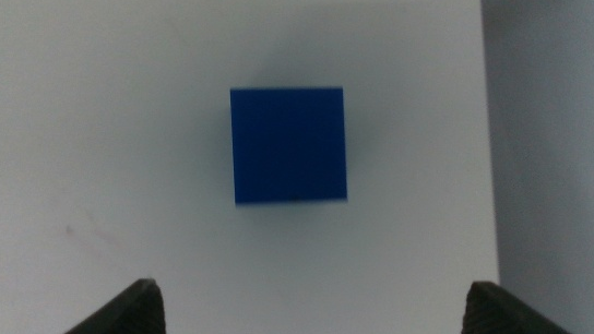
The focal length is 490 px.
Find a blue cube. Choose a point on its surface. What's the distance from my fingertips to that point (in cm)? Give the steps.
Where the fingertips would meet: pixel (311, 319), depth ≈ 11.9 cm
Blue cube: pixel (288, 145), depth ≈ 22.0 cm
Ahead = object depth - fingertip depth = 22.0 - 11.9 = 10.1 cm
Right of the fingertips ≈ -0.4 cm
Down from the fingertips ≈ -5.0 cm
Total distance = sqrt(ahead^2 + right^2 + down^2) = sqrt(10.1^2 + (-0.4)^2 + (-5.0)^2) = 11.3 cm
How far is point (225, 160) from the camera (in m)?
0.26
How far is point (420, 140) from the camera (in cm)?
27.5
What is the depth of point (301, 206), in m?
0.27
